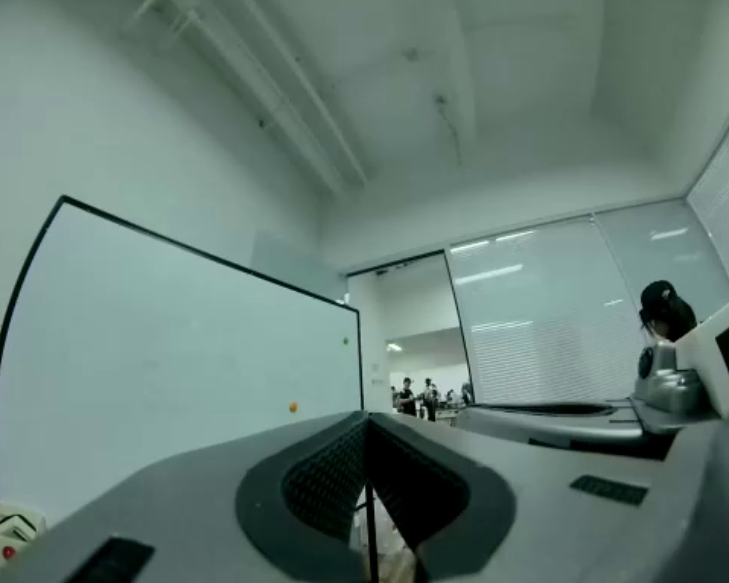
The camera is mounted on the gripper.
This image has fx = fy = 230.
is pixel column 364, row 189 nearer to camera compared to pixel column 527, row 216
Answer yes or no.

no

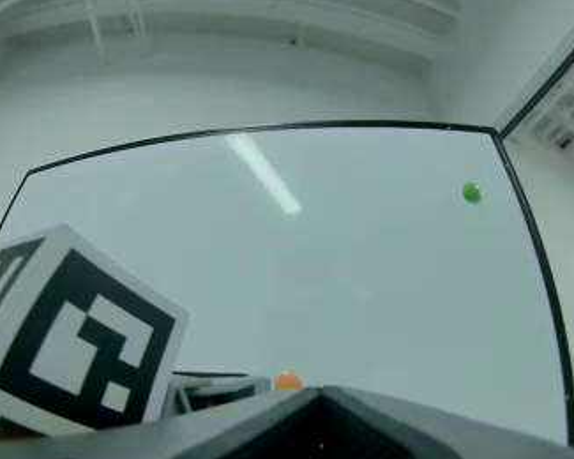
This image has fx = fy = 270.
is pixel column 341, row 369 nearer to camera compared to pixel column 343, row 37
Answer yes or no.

yes

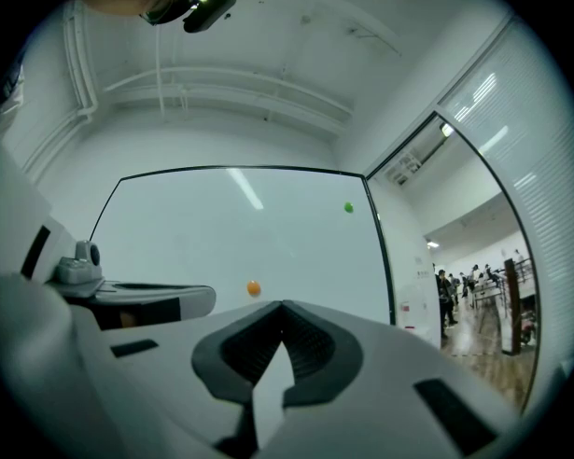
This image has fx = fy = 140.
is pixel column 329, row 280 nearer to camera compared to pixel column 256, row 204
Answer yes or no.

yes

